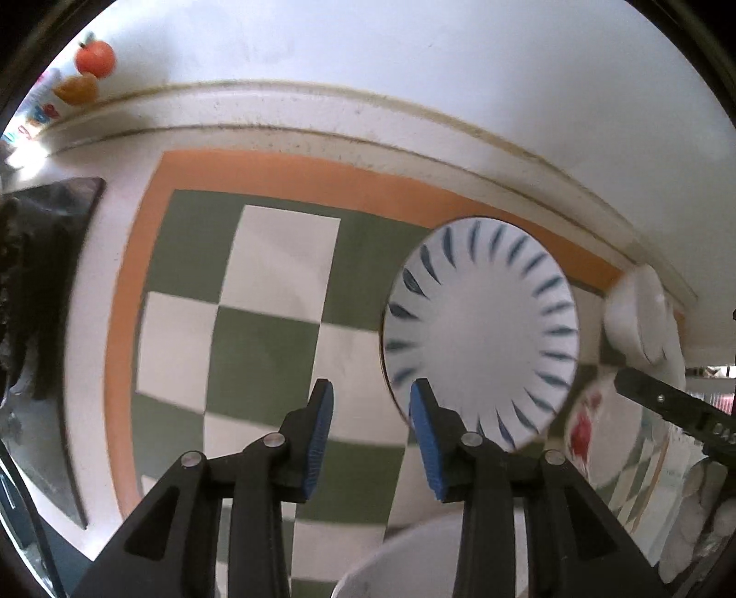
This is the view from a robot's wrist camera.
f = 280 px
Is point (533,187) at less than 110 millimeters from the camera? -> No.
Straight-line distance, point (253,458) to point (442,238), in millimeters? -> 187 millimeters.
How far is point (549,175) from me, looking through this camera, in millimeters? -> 202 millimeters.
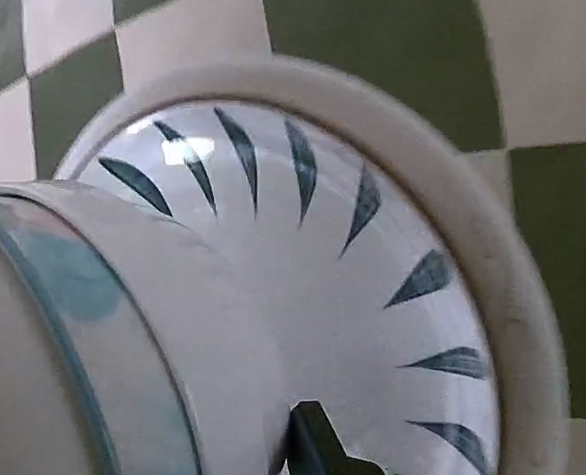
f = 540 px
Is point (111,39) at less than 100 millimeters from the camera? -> No.
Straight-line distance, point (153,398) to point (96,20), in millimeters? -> 191 millimeters.
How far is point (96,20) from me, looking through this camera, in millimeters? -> 211 millimeters.
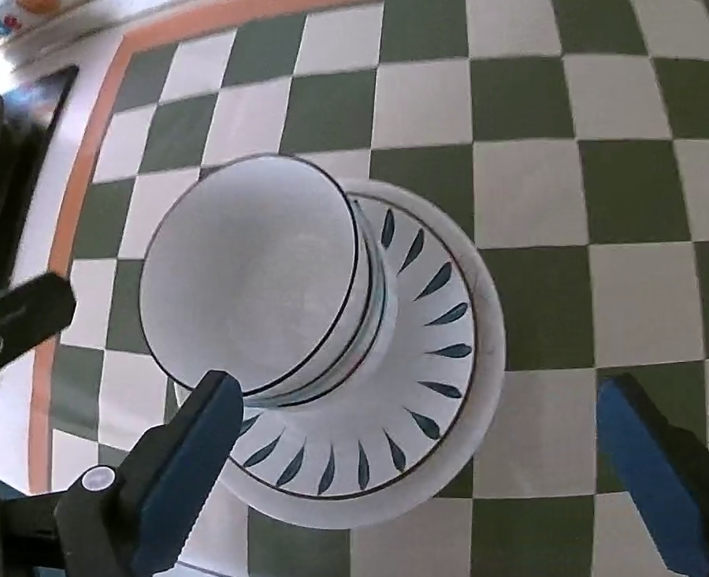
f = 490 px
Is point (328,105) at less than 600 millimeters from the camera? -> Yes.
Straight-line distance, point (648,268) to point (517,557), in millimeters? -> 198 millimeters.
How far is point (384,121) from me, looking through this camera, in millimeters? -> 347 millimeters.
